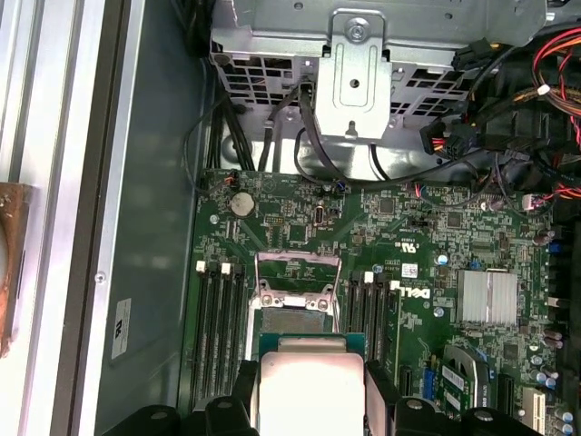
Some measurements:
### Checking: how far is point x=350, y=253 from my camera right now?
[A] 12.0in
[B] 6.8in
[A] 12.0in

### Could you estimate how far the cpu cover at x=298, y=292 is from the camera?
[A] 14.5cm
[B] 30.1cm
[B] 30.1cm

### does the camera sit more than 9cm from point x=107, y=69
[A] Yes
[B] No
[A] Yes

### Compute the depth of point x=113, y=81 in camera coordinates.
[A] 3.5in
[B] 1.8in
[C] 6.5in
[C] 6.5in

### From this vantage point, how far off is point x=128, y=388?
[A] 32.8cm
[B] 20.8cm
[B] 20.8cm

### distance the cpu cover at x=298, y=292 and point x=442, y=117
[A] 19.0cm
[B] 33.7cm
[A] 19.0cm

